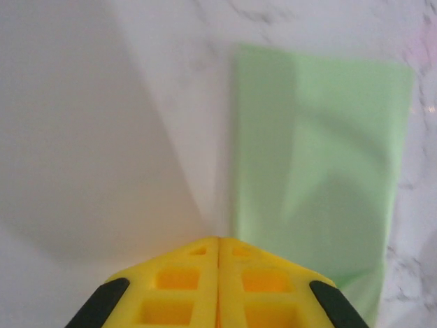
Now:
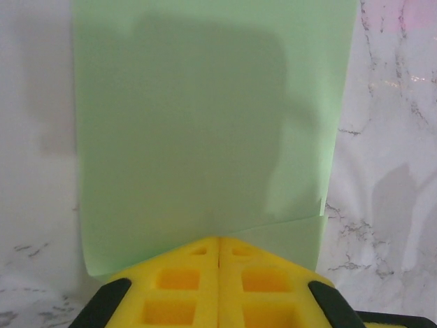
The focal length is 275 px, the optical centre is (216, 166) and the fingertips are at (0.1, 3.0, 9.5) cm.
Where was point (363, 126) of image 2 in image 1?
[417, 181]
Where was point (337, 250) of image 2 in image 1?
[392, 283]
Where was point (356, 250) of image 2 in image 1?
[407, 284]
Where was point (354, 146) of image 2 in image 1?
[408, 198]
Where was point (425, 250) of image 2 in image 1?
out of view
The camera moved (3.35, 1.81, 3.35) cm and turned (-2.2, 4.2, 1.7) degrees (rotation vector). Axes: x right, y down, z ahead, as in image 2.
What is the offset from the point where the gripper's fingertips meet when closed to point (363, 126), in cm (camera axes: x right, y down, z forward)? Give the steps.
Match in image 1: (417, 181)
Lens distortion: small
With the camera's turn undone = (417, 181) rotated by (2.2, -4.2, -1.7) degrees = (388, 165)
Shift in y = 165 - 126 = 39 px
Pixels from centre = 165 - 166 = -1 px
Depth = (focal length * move down - pixels from centre * move ahead) / shift = (275 * 1.81 - (-1) * 3.35) / 39 = (497.75 - (-3.35)) / 39 = 501.1 / 39 = 12.8 cm
Right of the camera = (x - centre x) * depth / focal length = (363 - 216) * 12.8 / 275 = 6.8 cm
Down from the camera = (y - centre y) * depth / focal length = (126 - 166) * 12.8 / 275 = -1.9 cm
From the fingertips = (right, down, depth) - fingertips = (6.8, -1.9, 12.8) - (0.1, 3.0, 9.5) = (6.7, -4.9, 3.3) cm
Is that point where the fingertips would close? no
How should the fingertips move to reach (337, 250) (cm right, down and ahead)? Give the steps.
Match in image 1: (392, 283)
Lens distortion: small
With the camera's turn undone = (392, 283) rotated by (2.2, -4.2, -1.7) degrees = (366, 261)
Shift in x = 366 - 337 = 29 px
Pixels from centre = 366 - 216 = 150 px
Depth = (focal length * move right - pixels from centre * move ahead) / shift = (275 * 3.35 - 150 * 3.35) / 29 = (921.25 - 502.5) / 29 = 418.75 / 29 = 14.4 cm
Right of the camera = (x - centre x) * depth / focal length = (337 - 216) * 14.4 / 275 = 6.3 cm
Down from the camera = (y - centre y) * depth / focal length = (250 - 166) * 14.4 / 275 = 4.4 cm
From the fingertips = (right, down, depth) - fingertips = (6.3, 4.4, 14.4) - (0.1, 3.0, 9.5) = (6.2, 1.4, 4.9) cm
Is that point where the fingertips would close? no
